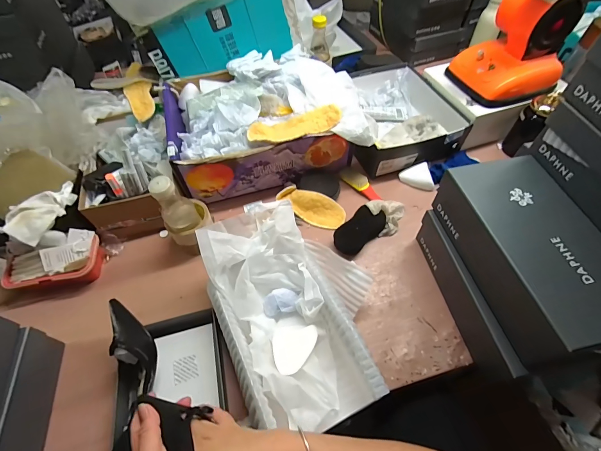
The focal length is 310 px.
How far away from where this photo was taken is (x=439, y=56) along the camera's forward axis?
105.8cm

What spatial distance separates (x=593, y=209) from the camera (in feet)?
1.450

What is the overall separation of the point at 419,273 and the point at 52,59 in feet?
3.508

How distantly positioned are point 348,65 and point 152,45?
56.7 cm

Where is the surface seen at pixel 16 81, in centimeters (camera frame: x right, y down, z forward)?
(-73.2, -37.3, 79.9)

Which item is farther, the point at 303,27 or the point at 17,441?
the point at 303,27

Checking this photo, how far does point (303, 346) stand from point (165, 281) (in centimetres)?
30.6

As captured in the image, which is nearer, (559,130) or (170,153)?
(559,130)

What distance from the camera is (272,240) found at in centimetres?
52.2

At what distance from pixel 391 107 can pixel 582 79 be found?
0.486 metres

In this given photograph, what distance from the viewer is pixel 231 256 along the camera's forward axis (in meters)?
0.504

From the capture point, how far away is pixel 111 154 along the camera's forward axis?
72.4 centimetres

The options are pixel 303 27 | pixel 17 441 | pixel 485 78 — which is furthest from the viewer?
pixel 303 27

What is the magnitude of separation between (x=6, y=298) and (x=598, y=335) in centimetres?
95.3

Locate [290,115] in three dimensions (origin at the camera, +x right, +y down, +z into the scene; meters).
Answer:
(-0.022, -0.251, 0.703)

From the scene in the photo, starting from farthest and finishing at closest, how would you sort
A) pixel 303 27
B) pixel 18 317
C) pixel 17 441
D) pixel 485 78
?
pixel 303 27
pixel 485 78
pixel 18 317
pixel 17 441

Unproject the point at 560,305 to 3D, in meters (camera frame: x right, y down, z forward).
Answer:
(0.318, 0.098, 0.378)

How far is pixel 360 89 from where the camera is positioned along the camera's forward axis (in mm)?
874

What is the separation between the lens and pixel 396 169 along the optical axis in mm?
743

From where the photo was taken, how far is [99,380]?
0.530 m

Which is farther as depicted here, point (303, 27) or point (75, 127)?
point (303, 27)

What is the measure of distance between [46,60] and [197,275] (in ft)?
2.332

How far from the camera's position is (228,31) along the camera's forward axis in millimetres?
730
